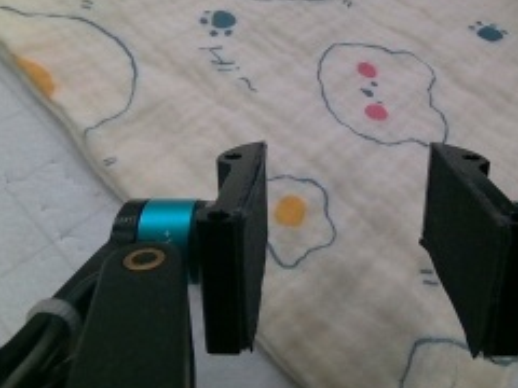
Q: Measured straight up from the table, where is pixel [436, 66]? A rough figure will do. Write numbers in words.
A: Zero centimetres
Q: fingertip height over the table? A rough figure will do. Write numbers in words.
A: Three centimetres
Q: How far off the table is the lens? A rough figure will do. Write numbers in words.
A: Twelve centimetres
